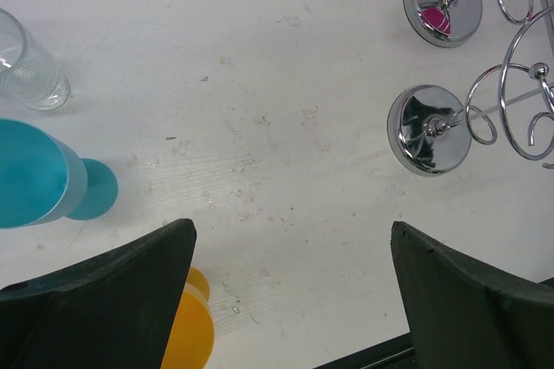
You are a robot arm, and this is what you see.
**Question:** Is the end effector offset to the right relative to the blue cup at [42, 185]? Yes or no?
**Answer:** yes

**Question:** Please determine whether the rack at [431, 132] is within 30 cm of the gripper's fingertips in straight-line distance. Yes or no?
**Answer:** no

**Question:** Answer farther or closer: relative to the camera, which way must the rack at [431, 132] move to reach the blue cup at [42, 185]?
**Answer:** closer

